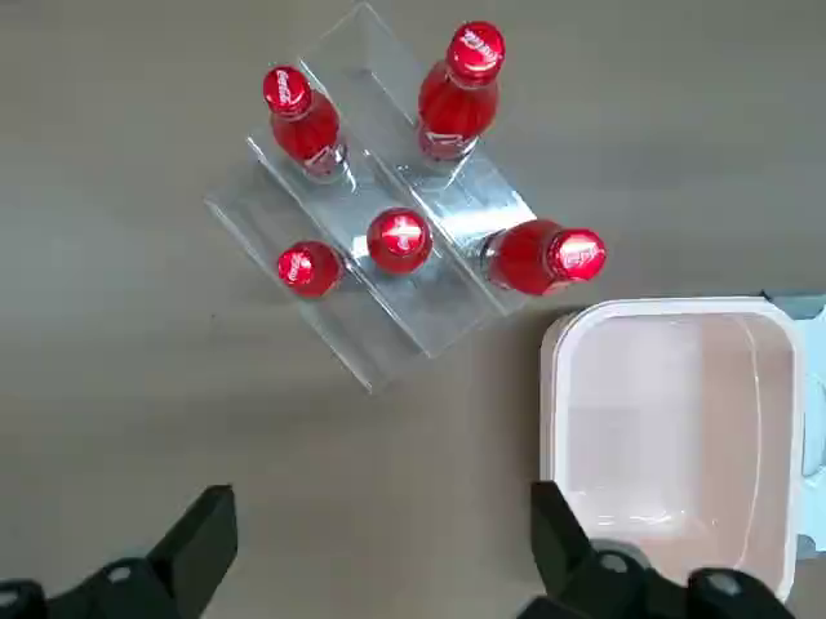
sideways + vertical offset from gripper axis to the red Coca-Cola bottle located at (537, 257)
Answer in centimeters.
right by 7.8 cm / up by 7.0 cm

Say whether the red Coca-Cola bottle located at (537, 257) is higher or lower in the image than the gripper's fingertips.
higher

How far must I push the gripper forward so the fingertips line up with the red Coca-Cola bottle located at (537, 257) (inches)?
5.5 in

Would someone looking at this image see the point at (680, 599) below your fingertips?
yes

